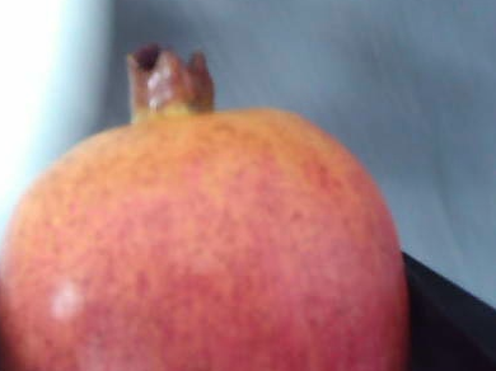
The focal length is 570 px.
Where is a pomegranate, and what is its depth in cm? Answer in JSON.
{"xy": [201, 282], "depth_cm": 7.8}
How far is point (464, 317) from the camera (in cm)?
9.3
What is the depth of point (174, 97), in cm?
10.2
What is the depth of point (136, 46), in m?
0.181
